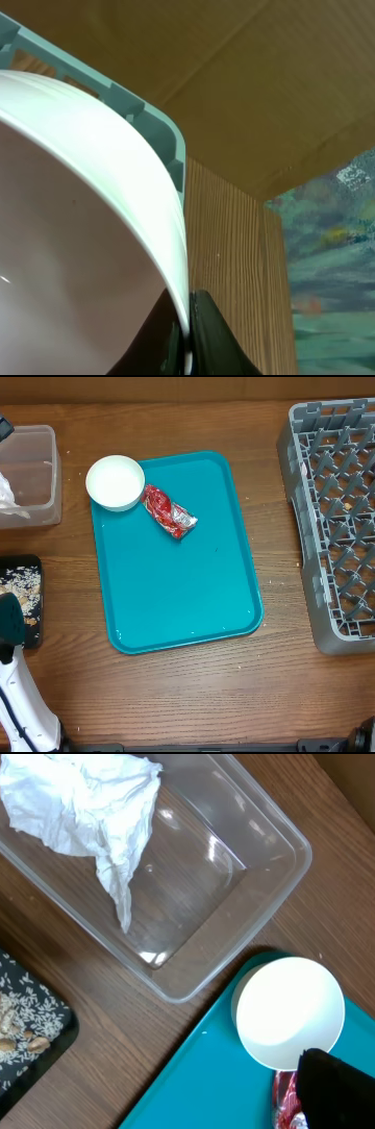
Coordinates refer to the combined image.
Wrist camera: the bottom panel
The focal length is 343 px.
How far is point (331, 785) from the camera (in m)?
0.39
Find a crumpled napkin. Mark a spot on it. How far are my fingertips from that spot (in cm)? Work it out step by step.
Where the fingertips would meet: at (134, 1061), depth: about 9.5 cm
Crumpled napkin: at (83, 803), depth: about 33.8 cm
Forward = object depth - fingertip depth = 33.8 - 9.5 = 24.3 cm
Right of the fingertips: about -5.3 cm
Down from the fingertips: about -17.0 cm
Straight-line distance = sqrt(forward^2 + right^2 + down^2) = sqrt(24.3^2 + (-5.3)^2 + (-17.0)^2) = 30.1 cm
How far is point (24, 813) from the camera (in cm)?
33.4
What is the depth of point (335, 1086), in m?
0.08
